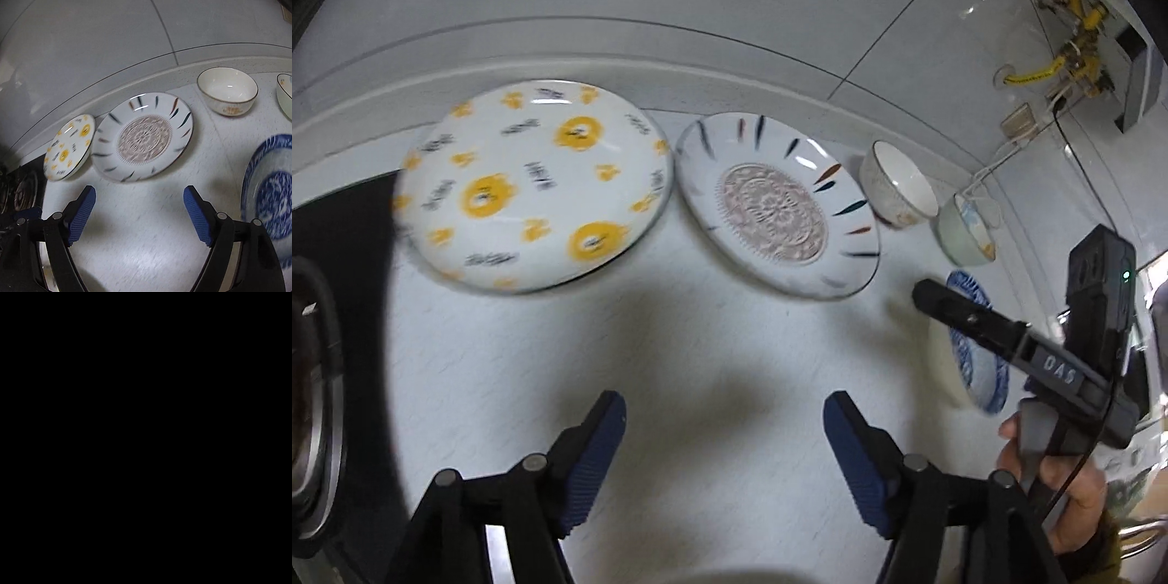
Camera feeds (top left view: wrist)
Can you tell how far point (226, 183) is from the camera, in mm? Reply in plain English.
Looking through the camera, point (226, 183) is about 178 millimetres away.
Say which is nearer to the lens: the patterned plate at (144, 139) or point (199, 163). Reply in plain English.
Of the patterned plate at (144, 139) and point (199, 163), the camera is closer to point (199, 163).
If I'm looking through this camera, how far away is the cream bowl at (226, 94), in mm? Reply in plain English.
The camera is separated from the cream bowl at (226, 94) by 267 millimetres.
How far off is point (223, 65) from whoever took this picture, in mm? Reply in plain English.
The image puts point (223, 65) at a depth of 283 millimetres.
